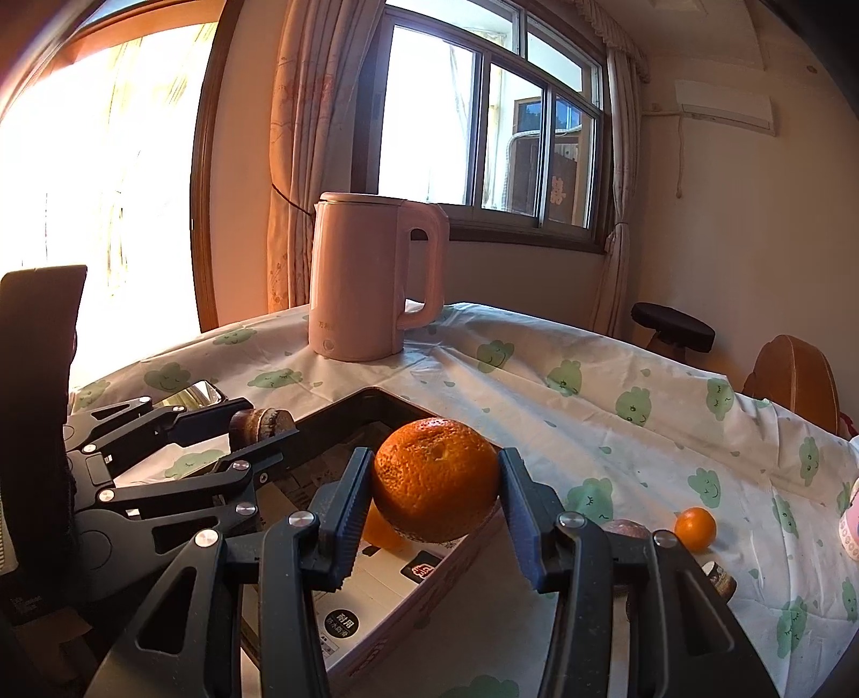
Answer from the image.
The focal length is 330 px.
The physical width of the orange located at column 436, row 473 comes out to 4.2 centimetres.
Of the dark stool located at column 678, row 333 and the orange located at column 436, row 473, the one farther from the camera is the dark stool.
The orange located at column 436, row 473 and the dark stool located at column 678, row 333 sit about 202.6 centimetres from each other.
